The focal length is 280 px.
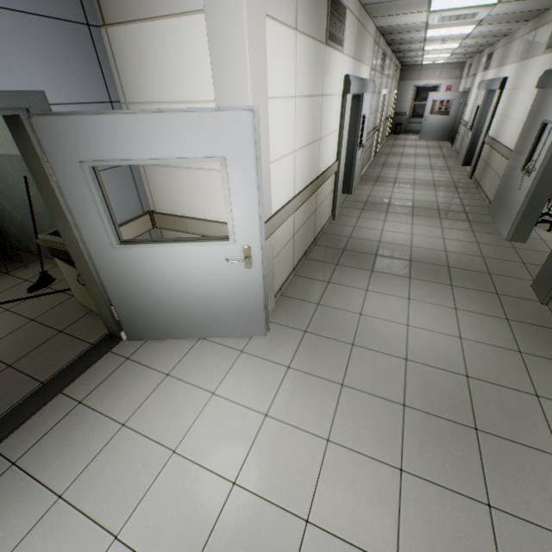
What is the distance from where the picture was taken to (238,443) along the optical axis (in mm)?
2021

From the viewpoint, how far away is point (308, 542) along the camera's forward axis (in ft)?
5.15

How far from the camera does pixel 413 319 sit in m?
3.08

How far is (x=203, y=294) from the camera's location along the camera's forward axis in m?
2.57

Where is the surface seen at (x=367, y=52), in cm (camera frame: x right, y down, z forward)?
(189, -461, 568)

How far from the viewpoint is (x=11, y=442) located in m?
2.07

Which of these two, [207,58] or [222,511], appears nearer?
[222,511]

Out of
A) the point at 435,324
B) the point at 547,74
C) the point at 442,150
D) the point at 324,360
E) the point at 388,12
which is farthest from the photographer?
the point at 442,150

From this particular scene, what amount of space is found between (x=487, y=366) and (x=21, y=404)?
408 cm

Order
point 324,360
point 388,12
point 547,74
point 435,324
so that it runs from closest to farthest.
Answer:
point 324,360
point 435,324
point 547,74
point 388,12

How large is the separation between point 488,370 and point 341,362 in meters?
1.31

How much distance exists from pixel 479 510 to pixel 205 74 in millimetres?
3387

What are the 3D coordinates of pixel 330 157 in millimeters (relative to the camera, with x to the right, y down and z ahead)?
(903, -1955, 4551)

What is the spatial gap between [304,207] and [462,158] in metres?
8.60

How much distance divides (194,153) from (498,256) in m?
4.58

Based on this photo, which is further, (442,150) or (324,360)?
(442,150)

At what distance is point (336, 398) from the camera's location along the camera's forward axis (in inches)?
90.9

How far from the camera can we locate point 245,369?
8.43 feet

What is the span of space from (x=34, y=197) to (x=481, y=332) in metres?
5.58

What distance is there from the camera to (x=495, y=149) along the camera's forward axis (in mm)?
6168

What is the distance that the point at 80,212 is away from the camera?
83.1 inches

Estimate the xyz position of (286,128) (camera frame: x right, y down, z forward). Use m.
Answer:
(0.11, -1.44, 2.70)

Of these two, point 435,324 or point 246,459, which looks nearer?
point 246,459
